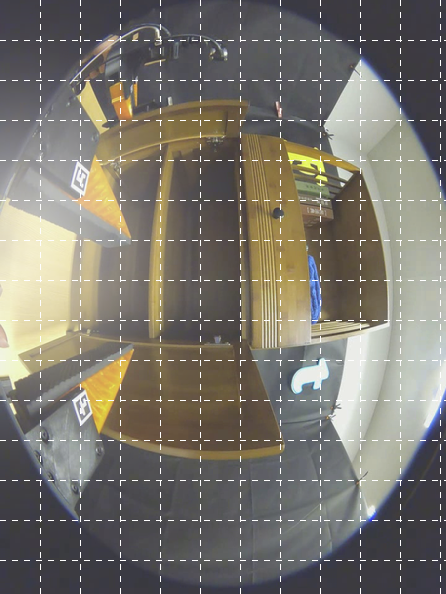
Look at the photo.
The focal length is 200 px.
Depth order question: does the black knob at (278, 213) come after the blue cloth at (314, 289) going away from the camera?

no

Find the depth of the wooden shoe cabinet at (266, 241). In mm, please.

about 386 millimetres

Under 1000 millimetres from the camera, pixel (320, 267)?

yes

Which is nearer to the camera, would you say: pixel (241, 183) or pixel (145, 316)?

pixel (241, 183)

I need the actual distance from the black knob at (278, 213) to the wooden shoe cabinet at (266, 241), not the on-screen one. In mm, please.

about 70 millimetres

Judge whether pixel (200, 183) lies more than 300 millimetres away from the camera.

yes

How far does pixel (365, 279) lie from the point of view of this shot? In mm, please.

about 545 millimetres

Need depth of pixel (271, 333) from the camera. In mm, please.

about 376 millimetres

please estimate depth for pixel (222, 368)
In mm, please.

about 266 millimetres

